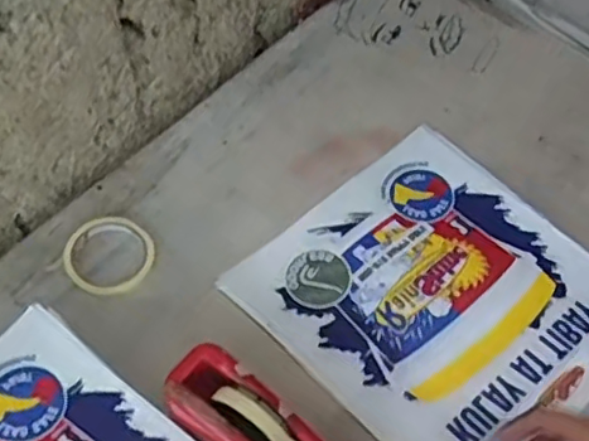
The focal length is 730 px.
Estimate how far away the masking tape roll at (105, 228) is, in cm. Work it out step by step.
Opposite edges: (61, 258), (156, 257)
Real size ~ 10.5 cm
Size in pixels = sqrt((156 - 61)**2 + (258 - 257)**2) = 95 px
Distance = focal length * real size / size in pixels = 730 * 10.5 / 95 = 80.7 cm
